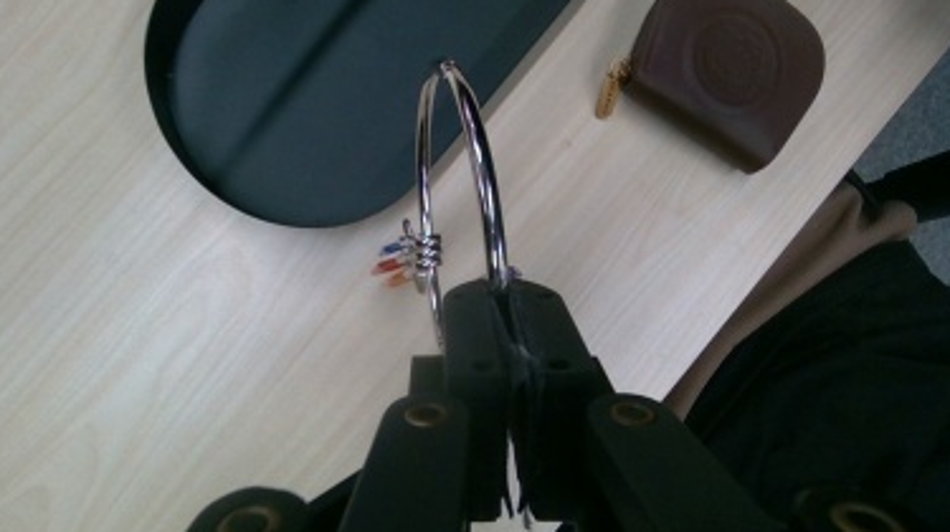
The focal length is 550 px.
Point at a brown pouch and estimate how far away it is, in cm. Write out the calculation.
Location: (728, 62)
Endpoints: (638, 34), (811, 101)
Apparent size = sqrt((811 - 638)^2 + (101 - 34)^2) = 186 px
Actual size: about 10.7 cm
Distance from the camera = focal length * actual size / apparent size = 550 * 10.7 / 186 = 31.6 cm
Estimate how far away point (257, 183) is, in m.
0.296
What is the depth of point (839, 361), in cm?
37.6
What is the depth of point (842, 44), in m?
0.340
